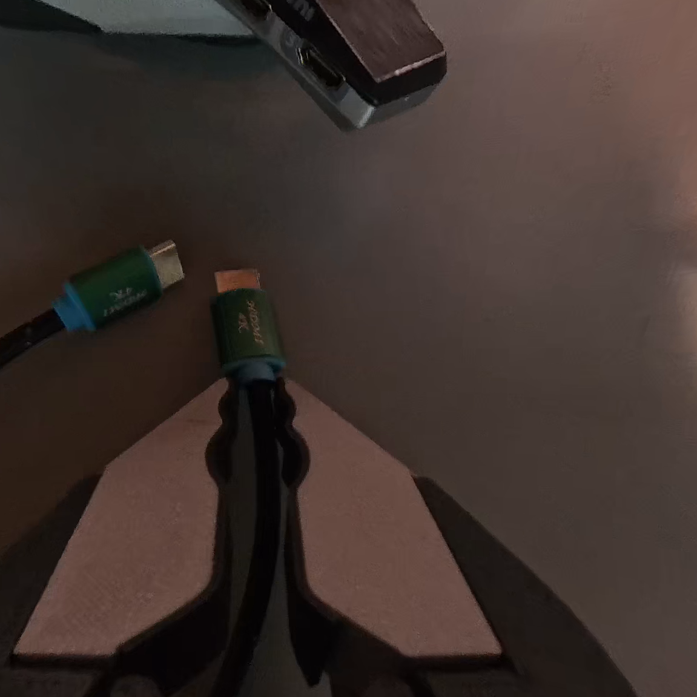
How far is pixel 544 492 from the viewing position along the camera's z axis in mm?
169

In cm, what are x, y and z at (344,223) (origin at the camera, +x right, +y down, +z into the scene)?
(-0.4, -4.3, 18.9)

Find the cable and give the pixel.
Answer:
(268, 478)

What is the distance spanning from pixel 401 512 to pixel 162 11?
165mm

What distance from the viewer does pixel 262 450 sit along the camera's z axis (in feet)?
0.472

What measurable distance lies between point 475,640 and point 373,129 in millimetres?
185

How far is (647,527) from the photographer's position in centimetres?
17.2

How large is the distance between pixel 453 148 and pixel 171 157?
0.348ft

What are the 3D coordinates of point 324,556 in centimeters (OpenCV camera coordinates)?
(-0.4, 3.4, 7.4)

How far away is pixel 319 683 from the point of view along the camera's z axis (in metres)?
0.132

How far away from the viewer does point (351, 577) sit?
0.234 ft

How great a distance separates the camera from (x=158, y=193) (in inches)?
6.99

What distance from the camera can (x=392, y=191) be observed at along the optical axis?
198 millimetres

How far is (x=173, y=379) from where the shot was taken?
0.155 meters
